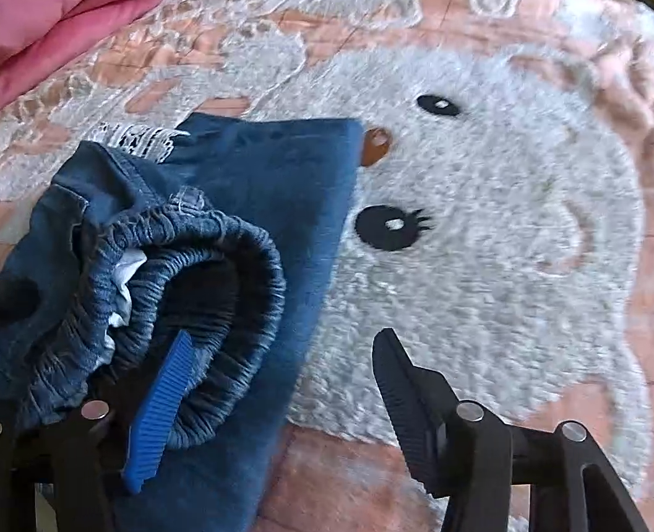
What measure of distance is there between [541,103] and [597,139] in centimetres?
5.2

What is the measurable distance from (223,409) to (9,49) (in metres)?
0.596

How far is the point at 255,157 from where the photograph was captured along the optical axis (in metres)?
0.183

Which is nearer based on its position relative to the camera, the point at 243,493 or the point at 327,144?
the point at 243,493

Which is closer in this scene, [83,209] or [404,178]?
[83,209]

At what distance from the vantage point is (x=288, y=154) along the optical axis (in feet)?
0.593

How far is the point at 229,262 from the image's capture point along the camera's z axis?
0.414 ft

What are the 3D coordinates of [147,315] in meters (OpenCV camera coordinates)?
(-0.056, 0.016, 0.109)

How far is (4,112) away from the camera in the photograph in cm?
40.5

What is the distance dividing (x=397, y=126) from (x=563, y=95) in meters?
0.143

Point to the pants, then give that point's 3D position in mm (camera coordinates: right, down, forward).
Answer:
(274,181), at (-24, -39, 174)

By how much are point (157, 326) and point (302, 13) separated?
363 mm

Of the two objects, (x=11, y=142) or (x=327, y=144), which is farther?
(x=11, y=142)

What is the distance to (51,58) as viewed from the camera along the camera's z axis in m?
0.453

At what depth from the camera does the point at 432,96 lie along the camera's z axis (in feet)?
0.773

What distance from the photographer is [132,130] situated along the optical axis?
197 millimetres

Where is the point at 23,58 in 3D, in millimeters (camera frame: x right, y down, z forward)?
(-499, -344, 408)

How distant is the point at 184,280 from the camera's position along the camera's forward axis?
0.129 m
